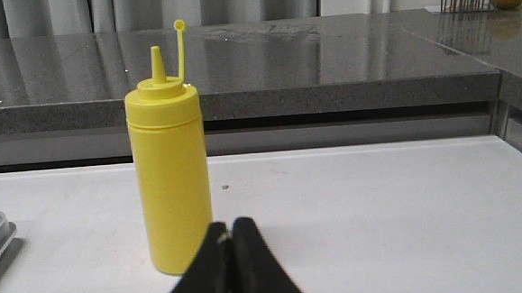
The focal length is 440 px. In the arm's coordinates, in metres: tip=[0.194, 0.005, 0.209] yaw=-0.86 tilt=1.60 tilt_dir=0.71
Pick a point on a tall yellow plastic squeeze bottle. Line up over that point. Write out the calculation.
Tall yellow plastic squeeze bottle: pixel (162, 108)
Spot straight below the gripper: below the image
Gap right in the image ≈ -0.057 m
Gap up in the image ≈ 0.221 m
Image right, in the arm's axes = (cos(yaw), sin(yaw)) = (cos(-0.86), sin(-0.86)) = (0.652, -0.758)
Image up, in the arm's axes = (-sin(yaw), cos(yaw)) = (0.758, 0.652)
Move = gap right · image right + gap up · image up = -0.057 · (0.652, -0.758) + 0.221 · (0.758, 0.652) = (0.130, 0.187) m
Target = tip + move = (0.194, 0.005) + (0.130, 0.187) = (0.324, 0.192) m
Distance to move = √(0.130² + 0.187²) = 0.228 m
Lined up before moving (within 0.02 m)? 0.228 ≥ 0.02, so no
